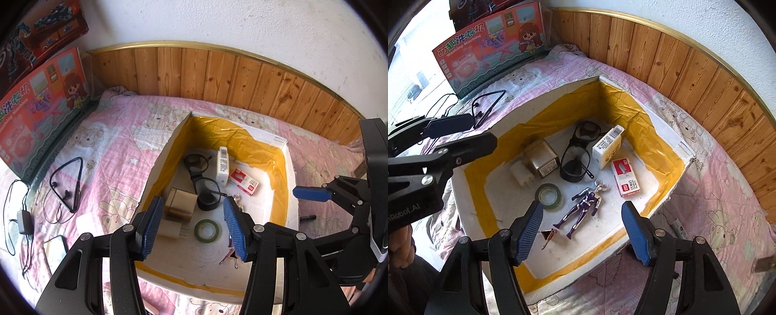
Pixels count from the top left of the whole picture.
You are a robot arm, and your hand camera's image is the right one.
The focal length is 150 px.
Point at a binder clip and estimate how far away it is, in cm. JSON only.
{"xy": [548, 235], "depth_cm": 20.9}
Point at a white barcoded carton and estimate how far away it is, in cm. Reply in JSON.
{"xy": [608, 147], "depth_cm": 25.1}
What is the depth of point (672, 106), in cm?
37.8
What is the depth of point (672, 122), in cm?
35.5
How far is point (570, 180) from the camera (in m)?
0.273
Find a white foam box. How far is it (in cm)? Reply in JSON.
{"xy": [468, 189], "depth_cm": 18.4}
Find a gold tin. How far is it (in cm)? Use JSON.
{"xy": [542, 159], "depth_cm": 24.7}
